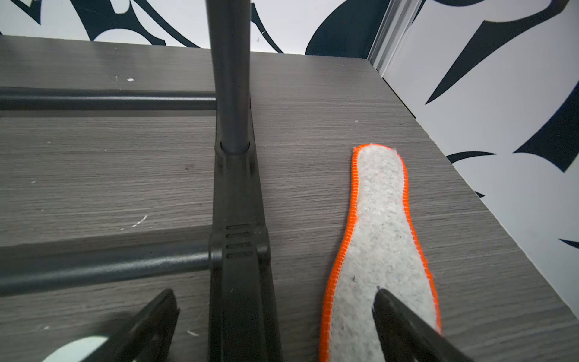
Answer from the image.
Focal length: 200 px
The grey insole located at column 379, row 234 sits 109 mm from the gripper's fingertips.
